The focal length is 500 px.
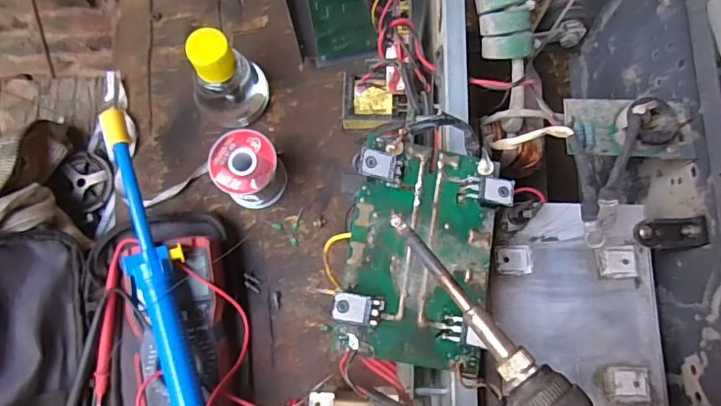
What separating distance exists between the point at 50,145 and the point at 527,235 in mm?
473

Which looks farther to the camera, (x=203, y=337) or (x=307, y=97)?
(x=307, y=97)

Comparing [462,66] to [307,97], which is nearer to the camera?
[462,66]

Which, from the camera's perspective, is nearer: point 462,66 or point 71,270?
point 462,66

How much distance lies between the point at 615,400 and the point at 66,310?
0.466 meters

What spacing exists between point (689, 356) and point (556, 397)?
0.269 metres

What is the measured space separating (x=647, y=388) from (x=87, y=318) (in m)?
0.472

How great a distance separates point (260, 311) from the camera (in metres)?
0.503

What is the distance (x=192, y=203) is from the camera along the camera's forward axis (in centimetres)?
52.8

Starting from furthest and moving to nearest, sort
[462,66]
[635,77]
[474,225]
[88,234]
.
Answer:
[88,234]
[635,77]
[462,66]
[474,225]

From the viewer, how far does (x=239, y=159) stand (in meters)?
0.474

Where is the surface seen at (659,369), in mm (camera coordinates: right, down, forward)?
(202, 113, 339)

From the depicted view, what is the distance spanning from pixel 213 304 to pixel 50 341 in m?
0.153

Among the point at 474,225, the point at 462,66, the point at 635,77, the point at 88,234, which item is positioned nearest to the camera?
the point at 474,225

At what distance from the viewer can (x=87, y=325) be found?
0.473 m

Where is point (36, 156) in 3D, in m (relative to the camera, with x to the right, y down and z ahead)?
(-0.328, -0.047, 0.509)

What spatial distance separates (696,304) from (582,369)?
94 millimetres

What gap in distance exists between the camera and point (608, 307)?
0.350 metres

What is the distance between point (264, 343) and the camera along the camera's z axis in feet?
1.622

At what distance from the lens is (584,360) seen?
1.126ft

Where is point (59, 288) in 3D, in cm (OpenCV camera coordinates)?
(-28.0, 8.0, 46.7)

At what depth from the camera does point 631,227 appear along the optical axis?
363mm

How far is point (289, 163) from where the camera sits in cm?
53.8
